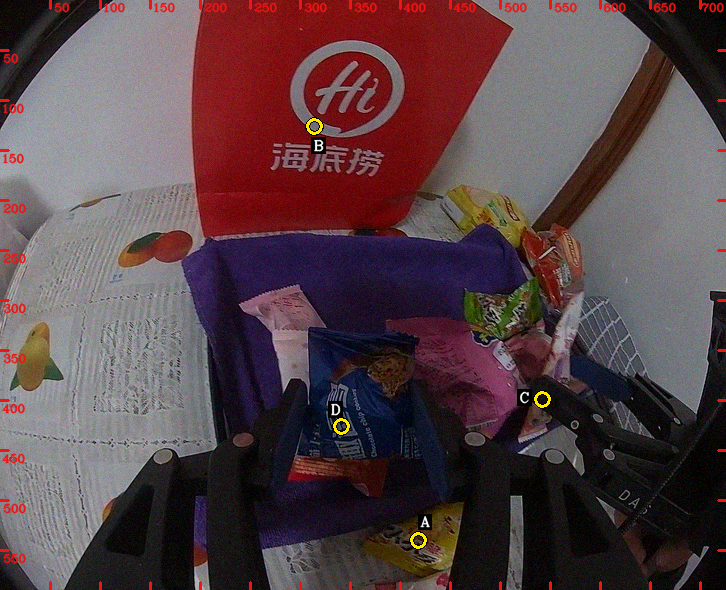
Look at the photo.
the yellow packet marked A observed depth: 0.123 m
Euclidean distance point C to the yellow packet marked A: 0.110 m
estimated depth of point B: 0.174 m
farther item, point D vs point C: Point C
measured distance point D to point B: 0.201 m
